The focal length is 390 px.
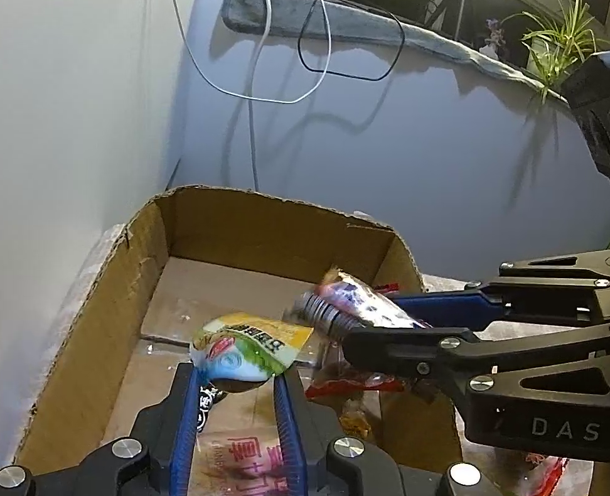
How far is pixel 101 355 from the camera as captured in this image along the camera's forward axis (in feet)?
0.54

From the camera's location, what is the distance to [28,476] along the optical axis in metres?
0.05

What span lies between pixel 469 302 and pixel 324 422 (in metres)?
0.10

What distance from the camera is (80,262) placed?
0.27m

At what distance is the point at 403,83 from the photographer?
625 mm

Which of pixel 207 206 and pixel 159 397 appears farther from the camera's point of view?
pixel 207 206

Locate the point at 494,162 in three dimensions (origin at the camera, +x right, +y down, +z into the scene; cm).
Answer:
(39.9, -17.9, 72.3)

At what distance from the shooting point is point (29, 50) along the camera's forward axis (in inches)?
5.41

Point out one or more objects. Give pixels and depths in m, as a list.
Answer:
- yellow-green pouch (246, 348): 0.111 m

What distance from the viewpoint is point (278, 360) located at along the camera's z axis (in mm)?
110

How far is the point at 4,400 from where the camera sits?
0.501ft

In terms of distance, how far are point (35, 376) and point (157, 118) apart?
0.35 meters

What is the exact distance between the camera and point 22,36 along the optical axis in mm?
127

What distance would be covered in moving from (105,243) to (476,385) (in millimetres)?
301

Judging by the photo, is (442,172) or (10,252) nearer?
(10,252)

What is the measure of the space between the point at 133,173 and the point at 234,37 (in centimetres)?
32.4

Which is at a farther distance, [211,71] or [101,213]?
[211,71]

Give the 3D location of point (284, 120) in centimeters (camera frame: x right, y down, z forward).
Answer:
(-3.1, -22.6, 65.9)
